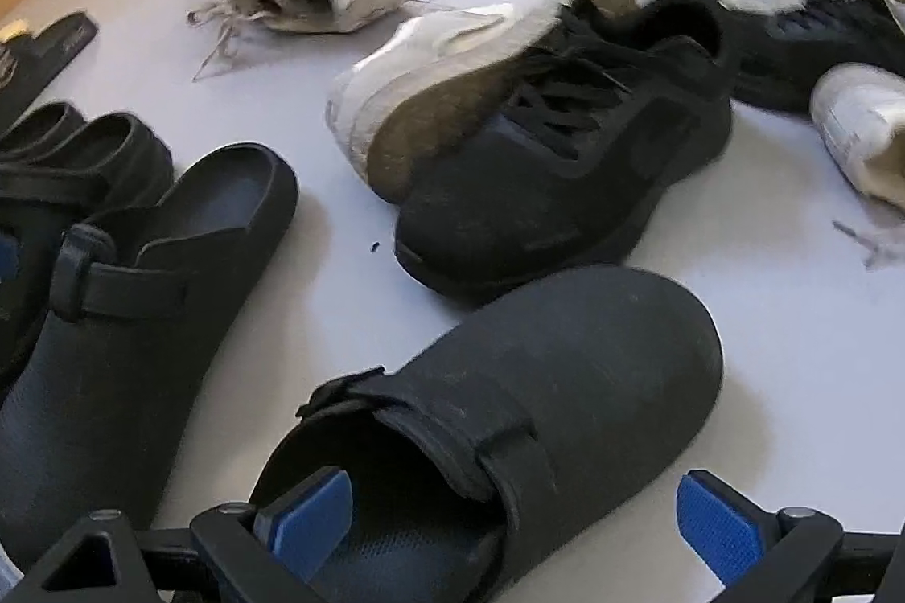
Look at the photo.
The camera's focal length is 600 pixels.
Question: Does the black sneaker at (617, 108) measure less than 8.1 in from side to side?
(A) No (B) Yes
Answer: (B) Yes

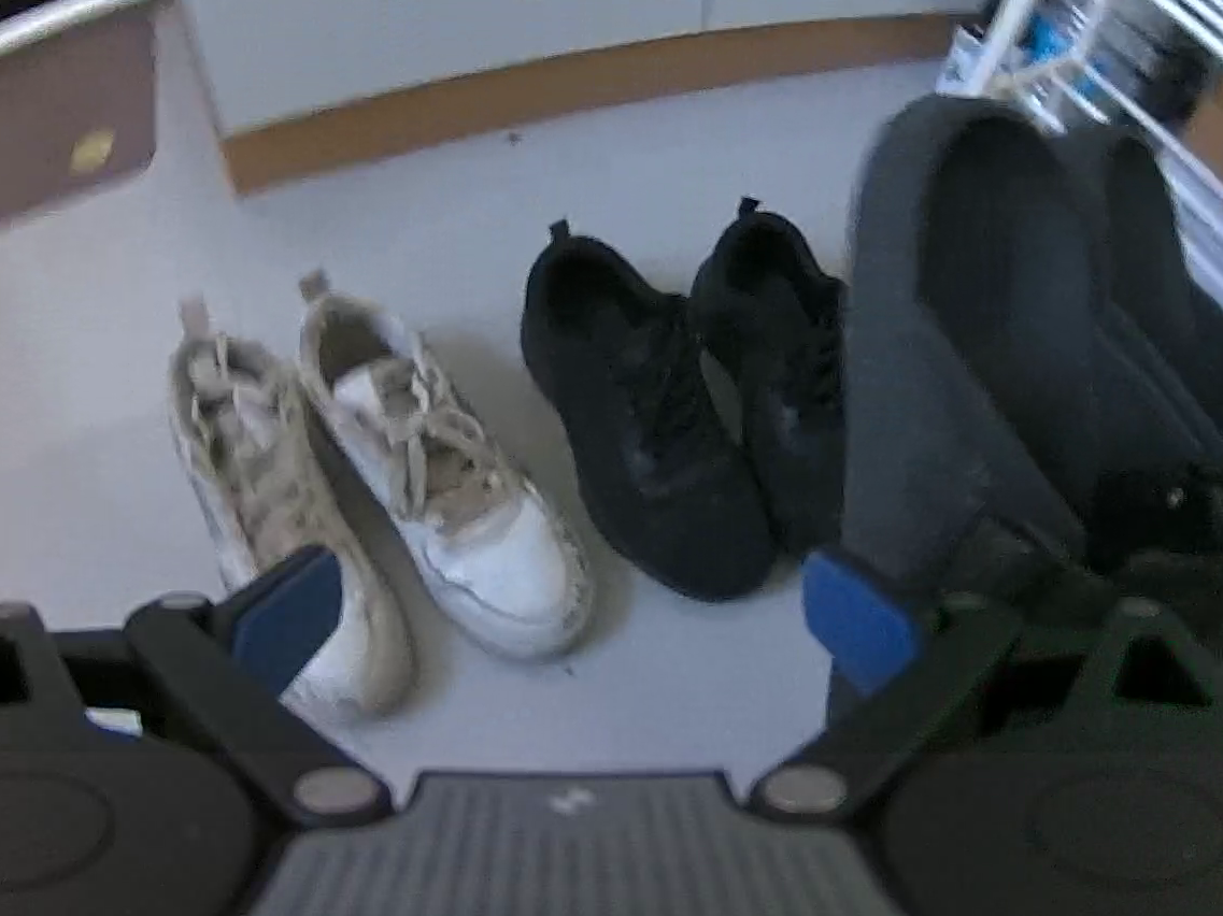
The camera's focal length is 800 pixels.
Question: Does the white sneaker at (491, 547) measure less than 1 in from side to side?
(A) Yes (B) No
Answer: (B) No

